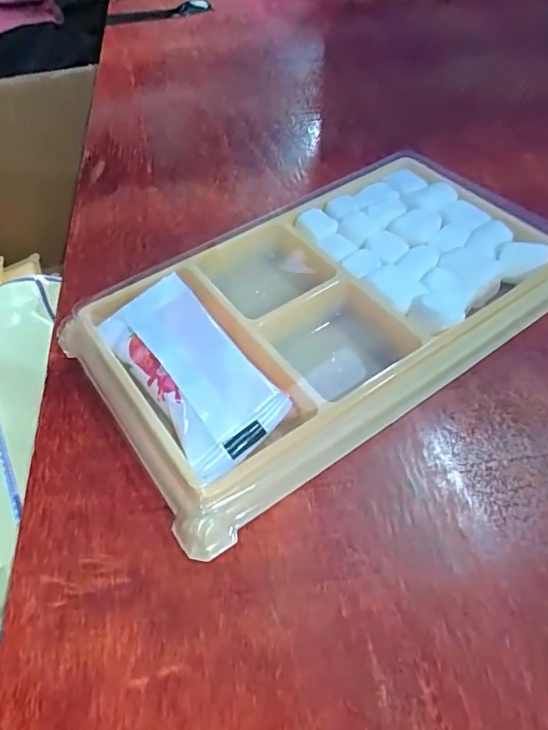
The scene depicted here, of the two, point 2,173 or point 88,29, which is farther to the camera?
point 88,29

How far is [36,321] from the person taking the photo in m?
0.254

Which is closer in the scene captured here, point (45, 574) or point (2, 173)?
point (45, 574)

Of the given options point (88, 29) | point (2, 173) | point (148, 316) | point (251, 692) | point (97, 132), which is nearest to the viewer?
point (251, 692)

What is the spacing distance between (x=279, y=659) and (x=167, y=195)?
162 mm

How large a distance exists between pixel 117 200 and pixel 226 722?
17.1 cm

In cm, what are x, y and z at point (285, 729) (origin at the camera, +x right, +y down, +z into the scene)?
(0.2, 6.6, 9.0)

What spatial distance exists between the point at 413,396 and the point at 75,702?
9.8 centimetres

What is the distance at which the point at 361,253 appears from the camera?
151mm

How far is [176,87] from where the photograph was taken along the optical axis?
25.4 cm

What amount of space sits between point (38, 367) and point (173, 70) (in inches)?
6.61

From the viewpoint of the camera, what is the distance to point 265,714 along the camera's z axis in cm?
9.2

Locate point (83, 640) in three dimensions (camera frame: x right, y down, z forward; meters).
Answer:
(-0.038, 0.055, 0.099)

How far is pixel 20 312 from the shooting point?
253 millimetres

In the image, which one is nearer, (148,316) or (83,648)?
(83,648)

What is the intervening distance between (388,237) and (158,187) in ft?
0.315

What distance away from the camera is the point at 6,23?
0.620m

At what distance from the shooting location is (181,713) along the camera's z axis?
0.302 ft

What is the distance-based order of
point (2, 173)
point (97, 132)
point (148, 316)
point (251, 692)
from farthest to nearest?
point (2, 173) → point (97, 132) → point (148, 316) → point (251, 692)

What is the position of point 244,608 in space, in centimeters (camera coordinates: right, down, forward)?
(-0.6, 5.0, 10.3)

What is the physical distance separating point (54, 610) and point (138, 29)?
12.74 inches

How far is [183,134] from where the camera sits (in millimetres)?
222

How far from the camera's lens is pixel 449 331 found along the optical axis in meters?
0.131
